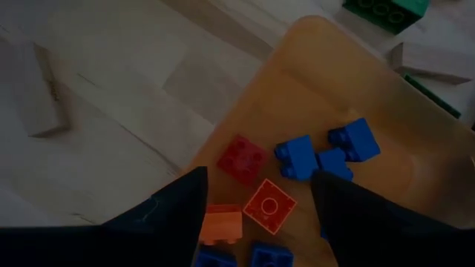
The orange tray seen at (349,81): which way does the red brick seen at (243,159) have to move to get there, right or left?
Right
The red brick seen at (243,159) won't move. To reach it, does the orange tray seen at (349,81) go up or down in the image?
Down
